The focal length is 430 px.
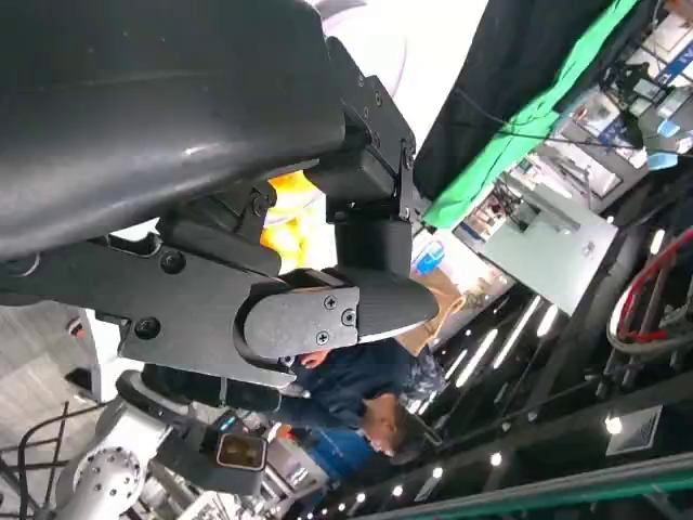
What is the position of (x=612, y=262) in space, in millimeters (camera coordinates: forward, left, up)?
(5071, -3116, -12)

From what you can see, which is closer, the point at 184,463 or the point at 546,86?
the point at 184,463

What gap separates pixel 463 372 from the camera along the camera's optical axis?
5.856 metres

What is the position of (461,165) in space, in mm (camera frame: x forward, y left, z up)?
(973, -250, 221)

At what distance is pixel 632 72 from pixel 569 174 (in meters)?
4.925

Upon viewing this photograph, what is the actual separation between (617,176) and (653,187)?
0.461 metres

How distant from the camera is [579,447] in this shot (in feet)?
11.925

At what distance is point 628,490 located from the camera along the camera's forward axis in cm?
277.3

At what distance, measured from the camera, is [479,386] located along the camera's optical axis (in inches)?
214.93

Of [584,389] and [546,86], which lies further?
[584,389]

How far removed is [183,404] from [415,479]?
554.5 cm

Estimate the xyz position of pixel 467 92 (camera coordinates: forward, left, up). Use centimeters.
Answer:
(86.8, -23.5, 34.7)

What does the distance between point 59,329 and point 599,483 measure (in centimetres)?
337.4

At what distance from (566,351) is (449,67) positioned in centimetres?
464.0

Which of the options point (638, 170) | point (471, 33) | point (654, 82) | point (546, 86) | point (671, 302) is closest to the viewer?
point (471, 33)

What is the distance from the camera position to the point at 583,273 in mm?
1416

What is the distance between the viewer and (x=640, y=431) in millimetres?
3079

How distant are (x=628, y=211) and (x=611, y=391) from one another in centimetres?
266.8

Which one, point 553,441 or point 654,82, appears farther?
point 553,441

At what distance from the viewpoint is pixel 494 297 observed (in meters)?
6.760

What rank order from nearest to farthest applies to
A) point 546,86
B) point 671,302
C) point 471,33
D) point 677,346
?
point 471,33 < point 546,86 < point 677,346 < point 671,302

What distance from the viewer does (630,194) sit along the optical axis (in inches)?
214.77

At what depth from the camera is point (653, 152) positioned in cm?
125.0
